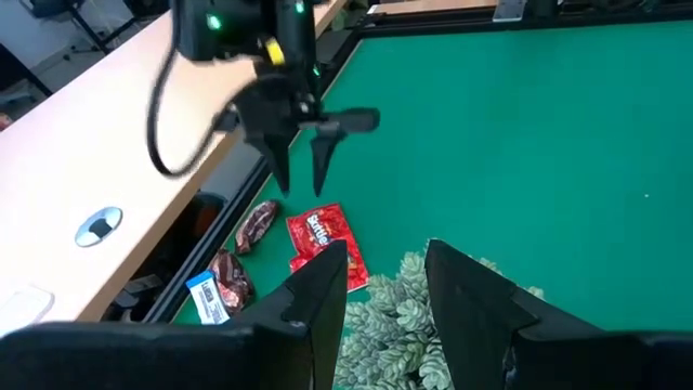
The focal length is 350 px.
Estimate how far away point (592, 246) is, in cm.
35.1
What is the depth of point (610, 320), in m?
0.31
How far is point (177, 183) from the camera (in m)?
0.56
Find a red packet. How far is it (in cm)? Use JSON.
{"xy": [318, 226], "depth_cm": 44.6}
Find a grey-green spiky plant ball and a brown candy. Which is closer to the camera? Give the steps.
Grey-green spiky plant ball: pixel (391, 352), depth ≈ 20.7 cm
Brown candy: pixel (253, 228), depth ≈ 45.4 cm
Depths: 20.7 < 45.4
Answer: grey-green spiky plant ball
